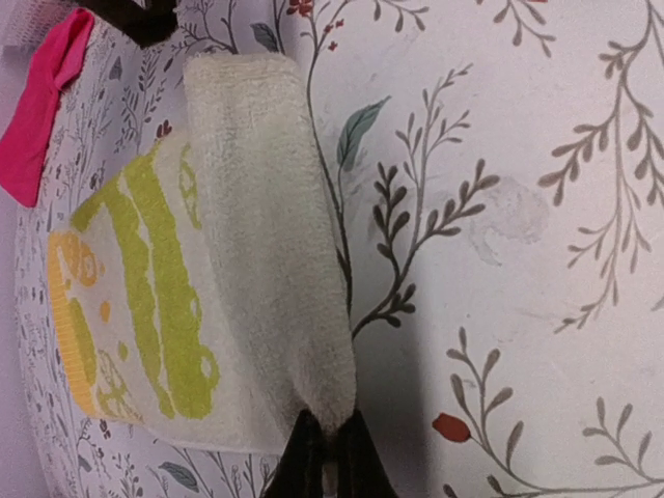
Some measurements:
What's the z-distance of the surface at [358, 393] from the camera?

The camera is 10.0cm from the surface at [358, 393].

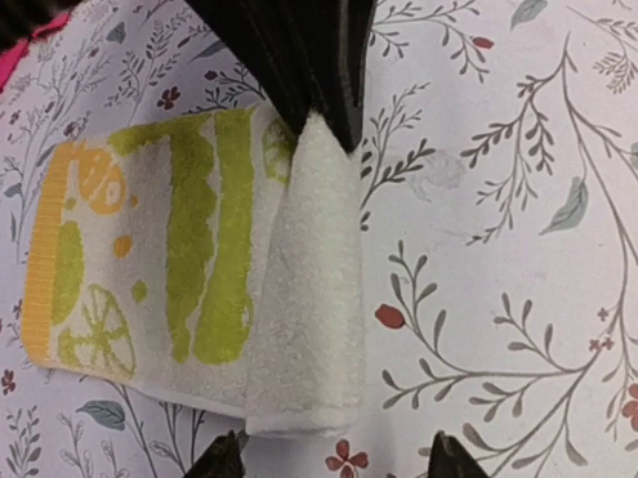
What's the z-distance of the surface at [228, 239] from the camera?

The camera is 17.0cm from the surface at [228, 239].

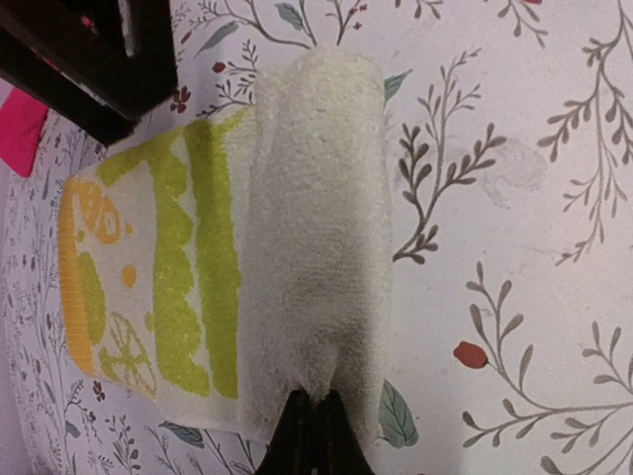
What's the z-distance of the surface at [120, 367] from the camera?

The camera is 15.3cm from the surface at [120, 367].

